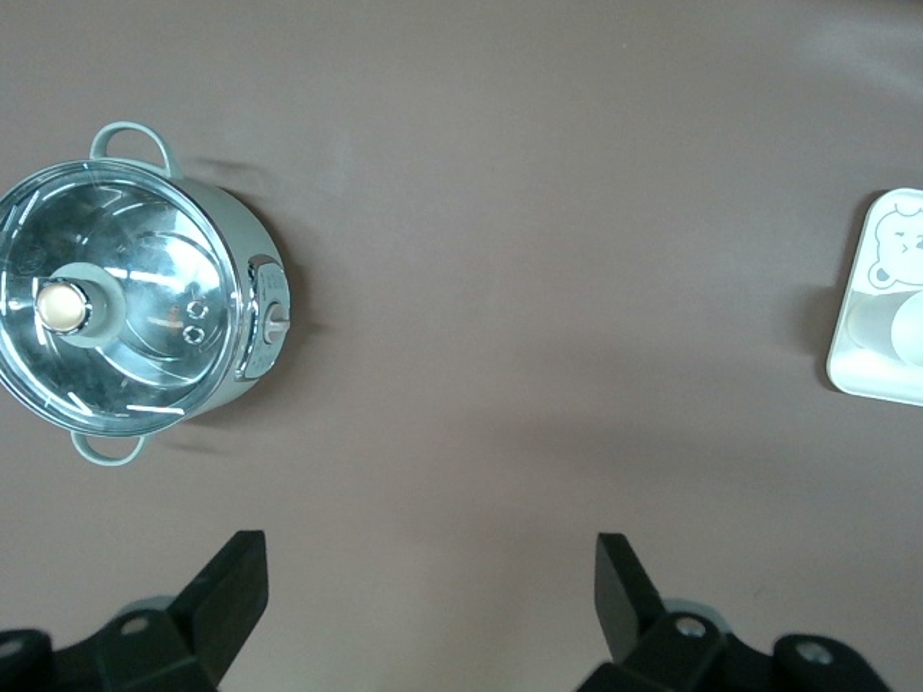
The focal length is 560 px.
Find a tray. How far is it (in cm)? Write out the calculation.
Pixel: (884, 273)
Endpoints: (873, 201), (873, 398)
Size in pixels = 398 − 201 = 197 px
Physical size ≈ 21.1 cm
Distance from the camera = focal length × physical size / size in pixels = 560 × 21.1 / 197 = 60.0 cm
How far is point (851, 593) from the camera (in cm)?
64.8
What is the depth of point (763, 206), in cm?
58.9
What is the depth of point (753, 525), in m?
0.639
